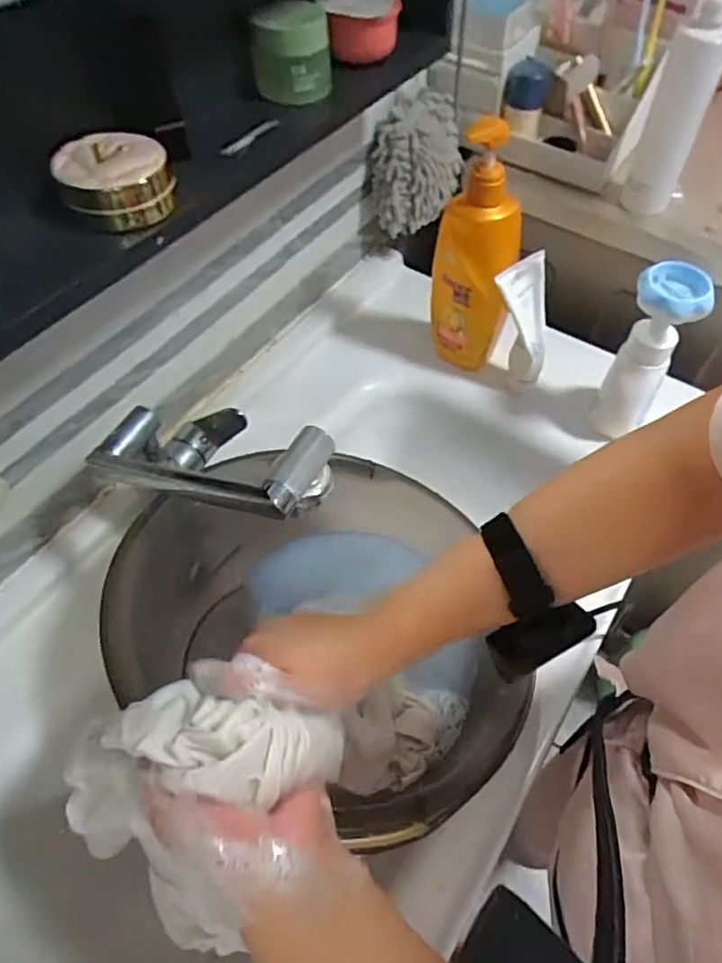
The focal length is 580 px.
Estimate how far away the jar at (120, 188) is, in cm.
39.4
